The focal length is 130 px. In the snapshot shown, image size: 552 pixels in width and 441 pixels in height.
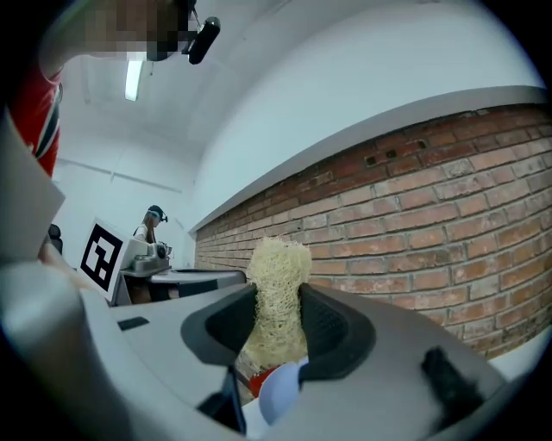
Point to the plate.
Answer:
(278, 395)

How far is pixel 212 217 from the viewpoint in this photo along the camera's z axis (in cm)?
116.7

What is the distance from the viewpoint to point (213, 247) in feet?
4.11

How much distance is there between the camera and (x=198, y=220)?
1.33 metres

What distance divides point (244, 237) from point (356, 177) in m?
0.73

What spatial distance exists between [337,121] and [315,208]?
338mm

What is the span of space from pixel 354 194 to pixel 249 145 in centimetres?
68.4

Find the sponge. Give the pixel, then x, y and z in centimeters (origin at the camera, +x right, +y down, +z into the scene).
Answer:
(278, 285), at (0.0, 4.8, 9.0)

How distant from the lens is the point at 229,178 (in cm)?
86.8

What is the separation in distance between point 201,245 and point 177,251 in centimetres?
51.3

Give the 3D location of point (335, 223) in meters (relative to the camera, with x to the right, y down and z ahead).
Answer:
(0.212, 0.012, 0.452)

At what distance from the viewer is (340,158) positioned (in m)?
0.48

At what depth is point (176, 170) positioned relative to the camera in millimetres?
1892

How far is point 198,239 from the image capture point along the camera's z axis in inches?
69.44

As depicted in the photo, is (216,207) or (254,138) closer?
(254,138)

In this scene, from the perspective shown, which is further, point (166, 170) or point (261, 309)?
point (166, 170)

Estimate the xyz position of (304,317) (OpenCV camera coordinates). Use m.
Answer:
(0.020, 0.073, 0.083)

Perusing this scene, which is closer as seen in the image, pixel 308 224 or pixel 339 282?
pixel 339 282

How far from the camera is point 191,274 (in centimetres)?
11.7
